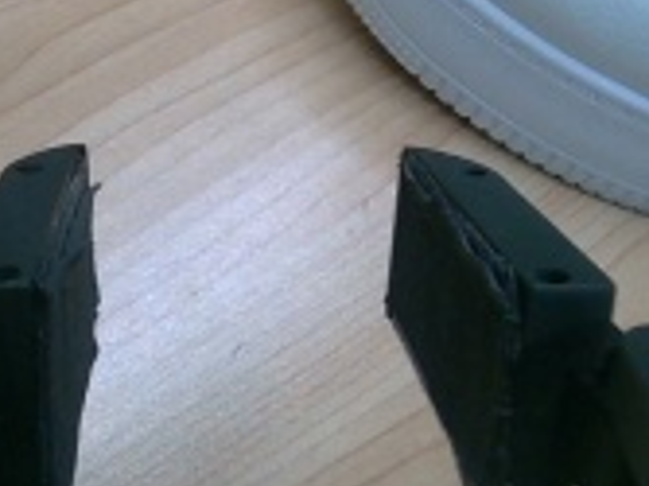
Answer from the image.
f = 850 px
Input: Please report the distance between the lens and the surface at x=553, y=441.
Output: Its depth is about 88 mm.
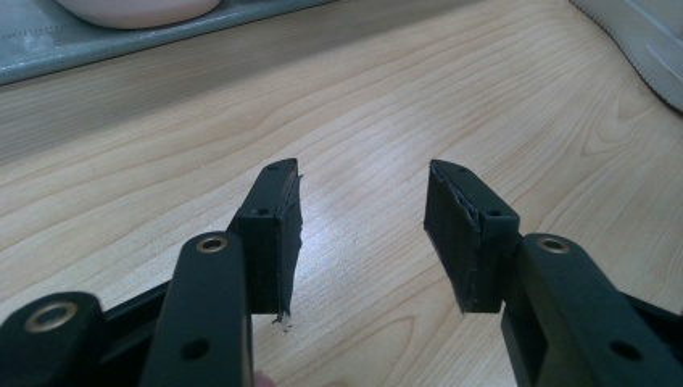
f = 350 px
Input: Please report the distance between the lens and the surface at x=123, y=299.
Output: Its depth is about 130 mm.
